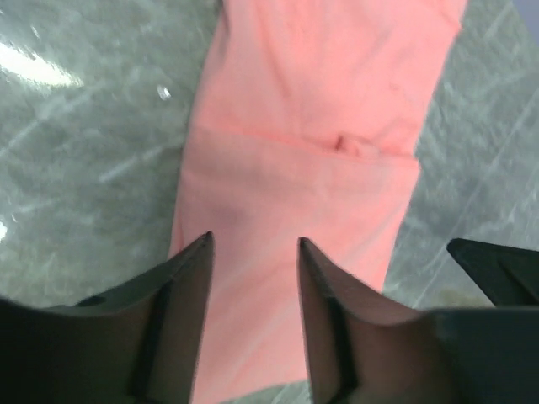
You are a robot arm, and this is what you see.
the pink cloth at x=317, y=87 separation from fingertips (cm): 16.0
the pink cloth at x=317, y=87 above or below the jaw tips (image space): above
